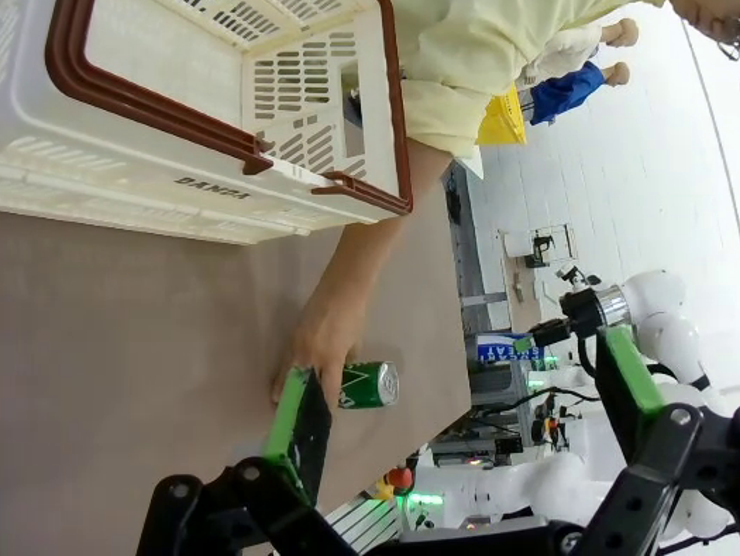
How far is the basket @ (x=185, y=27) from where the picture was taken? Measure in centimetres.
48.5

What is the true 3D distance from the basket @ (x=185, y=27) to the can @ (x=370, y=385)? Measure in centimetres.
44.6

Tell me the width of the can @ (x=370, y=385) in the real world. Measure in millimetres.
62

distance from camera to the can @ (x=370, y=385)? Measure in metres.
0.531

